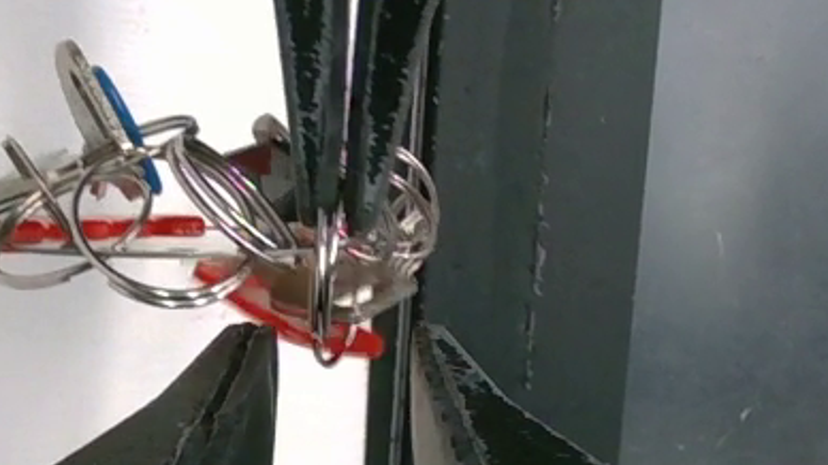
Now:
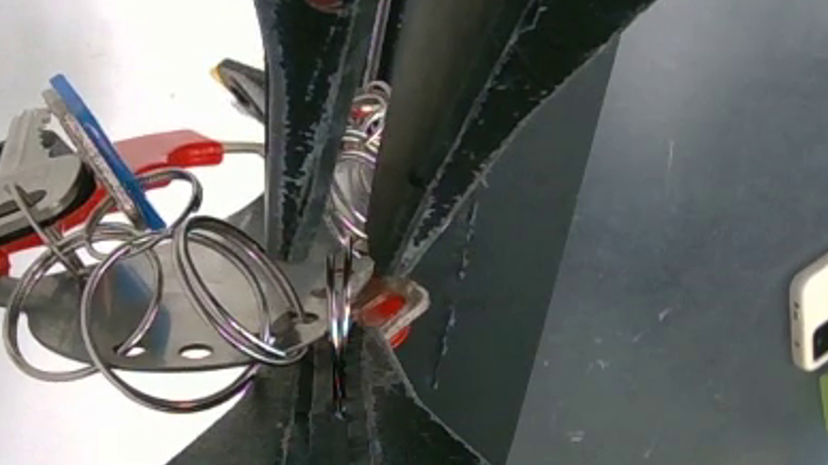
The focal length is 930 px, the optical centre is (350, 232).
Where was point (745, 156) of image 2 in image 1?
[798, 244]
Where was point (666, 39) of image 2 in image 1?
[694, 136]
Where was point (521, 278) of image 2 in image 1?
[589, 386]
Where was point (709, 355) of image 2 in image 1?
[802, 455]
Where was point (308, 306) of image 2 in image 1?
moved
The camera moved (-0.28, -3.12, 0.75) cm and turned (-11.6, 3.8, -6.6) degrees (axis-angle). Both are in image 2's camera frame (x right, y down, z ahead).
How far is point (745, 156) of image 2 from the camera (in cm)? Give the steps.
In image 1: (798, 244)
Lens distortion: small
Corrected for the turn = (798, 244) rotated by (11.6, -3.8, 6.6) degrees = (736, 104)
Disparity in y = 104 - 156 = -52 px
Pixels from centre = 104 - 232 = -128 px
Depth = (focal length * move down - pixels from centre * move ahead) / disparity = (930 * (-3.12) - (-128) * 0.75) / (-52) = (-2901.6 - (-96)) / (-52) = -2805.6 / (-52) = 54.0 cm
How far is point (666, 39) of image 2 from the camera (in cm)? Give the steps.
In image 1: (694, 136)
Lens distortion: small
Corrected for the turn = (694, 136) rotated by (11.6, -3.8, 6.6) degrees = (657, -18)
Disparity in y = -18 - 39 = -57 px
Pixels from centre = -18 - 232 = -250 px
Depth = (focal length * move down - pixels from centre * move ahead) / disparity = (930 * (-3.12) - (-250) * 0.75) / (-57) = (-2901.6 - (-187.5)) / (-57) = -2714.1 / (-57) = 47.6 cm
